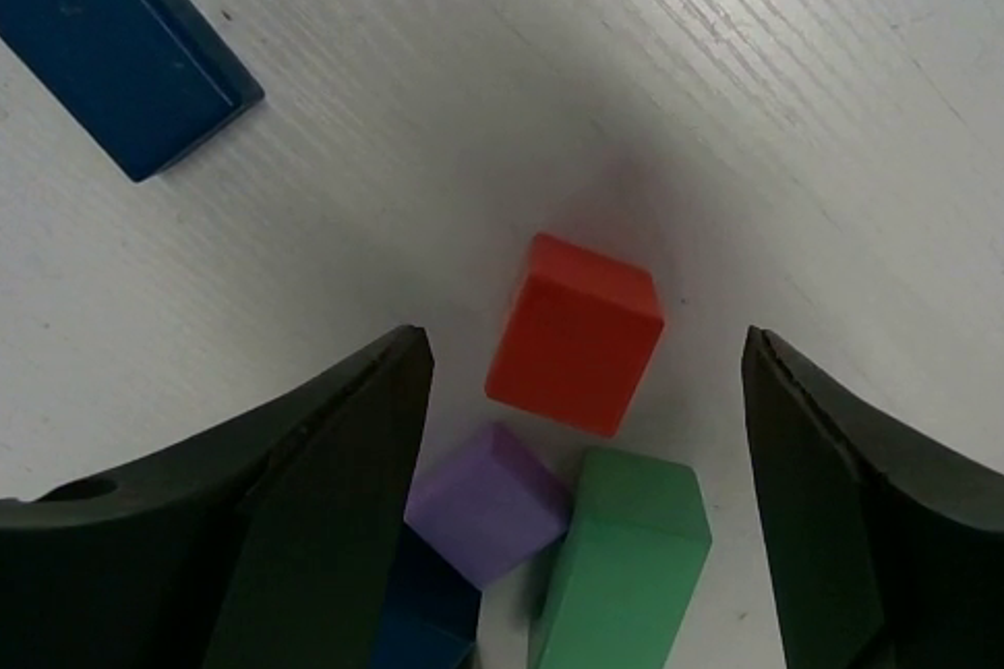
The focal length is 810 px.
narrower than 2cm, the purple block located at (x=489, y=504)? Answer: no
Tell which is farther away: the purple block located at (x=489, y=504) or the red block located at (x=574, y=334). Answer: the purple block
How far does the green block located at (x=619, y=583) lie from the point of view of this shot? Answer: 18.5cm
